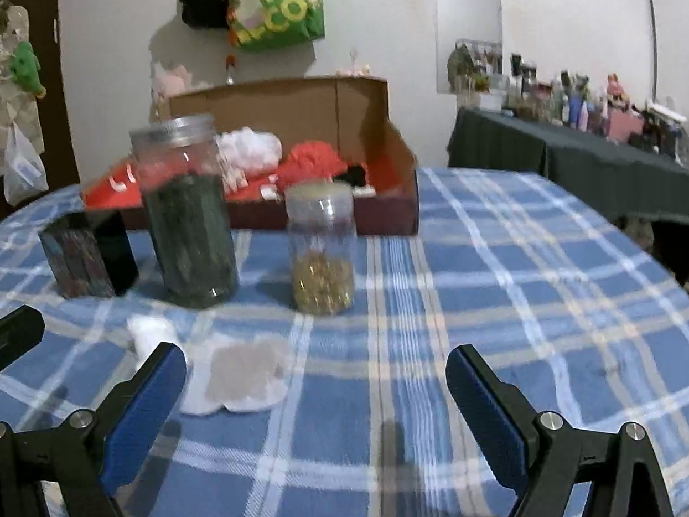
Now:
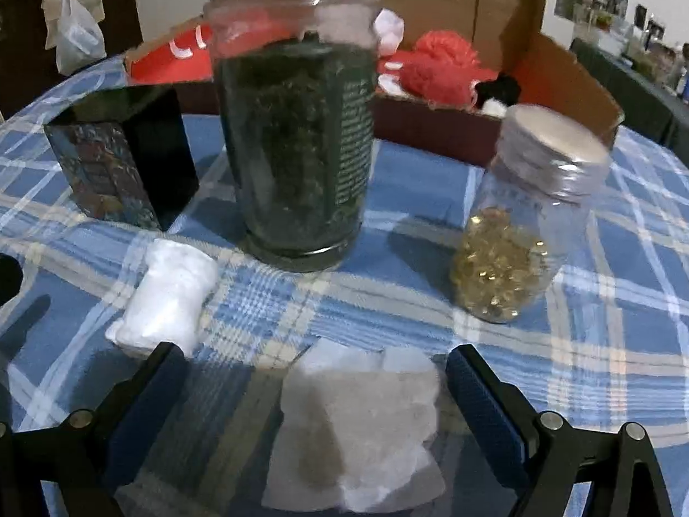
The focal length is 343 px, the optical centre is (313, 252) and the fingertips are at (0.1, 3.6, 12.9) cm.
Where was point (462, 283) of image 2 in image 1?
[298, 297]
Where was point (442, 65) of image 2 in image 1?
[304, 169]
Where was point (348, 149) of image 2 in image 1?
[211, 230]
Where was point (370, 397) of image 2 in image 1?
[242, 357]
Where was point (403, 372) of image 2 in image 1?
[261, 343]
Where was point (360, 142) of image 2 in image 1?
[217, 227]
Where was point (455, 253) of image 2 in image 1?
[293, 283]
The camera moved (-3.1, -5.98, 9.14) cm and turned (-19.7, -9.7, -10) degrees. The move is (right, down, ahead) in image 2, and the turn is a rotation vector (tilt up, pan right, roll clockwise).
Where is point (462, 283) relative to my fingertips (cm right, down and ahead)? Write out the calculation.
Match in image 1: (298, 297)
Lens distortion: small
With the camera's turn undone = (298, 297) rotated by (19.7, 9.7, 10) degrees = (360, 180)
Shift in y = 180 − 283 = -103 px
Pixels from centre = 180 − 252 = -72 px
Depth = (focal length × move down − pixels from centre × move ahead) / shift = (343 × (-5.98) − (-72) × 9.14) / (-103) = (-2051.14 − (-658.08)) / (-103) = -1393.06 / (-103) = 13.5 cm
Right of the camera ≈ 6.3 cm
Down from the camera ≈ 1.3 cm
From the fingertips = (right, down, depth) − fingertips = (6.3, 1.3, 13.5) − (0.1, 3.6, 12.9) = (6.2, -2.3, 0.6) cm
Between the fingers? no
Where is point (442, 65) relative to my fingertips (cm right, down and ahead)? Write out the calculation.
Match in image 1: (304, 169)
Lens distortion: too large to triangulate
Depth by eye ≈ 24.5 cm
Right of the camera ≈ 11.0 cm
Down from the camera ≈ -15.9 cm
From the fingertips = (right, down, depth) − fingertips = (11.0, -15.9, 24.5) − (0.1, 3.6, 12.9) = (10.9, -19.5, 11.6) cm
Between the fingers? no
